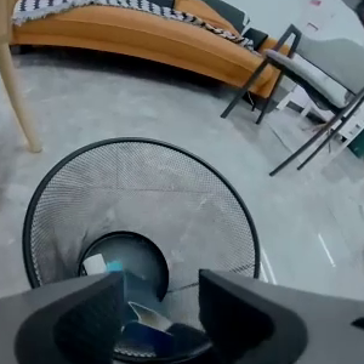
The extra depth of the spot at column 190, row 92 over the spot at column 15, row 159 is seventy centimetres.
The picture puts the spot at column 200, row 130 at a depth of eighty-three centimetres.
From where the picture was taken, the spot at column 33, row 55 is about seventy-nine centimetres away.
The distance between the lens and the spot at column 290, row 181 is eighty-seven centimetres.
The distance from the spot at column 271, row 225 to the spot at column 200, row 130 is fifty centimetres.
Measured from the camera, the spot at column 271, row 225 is sixty-two centimetres away.
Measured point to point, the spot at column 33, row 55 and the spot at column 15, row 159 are ninety-seven centimetres apart.
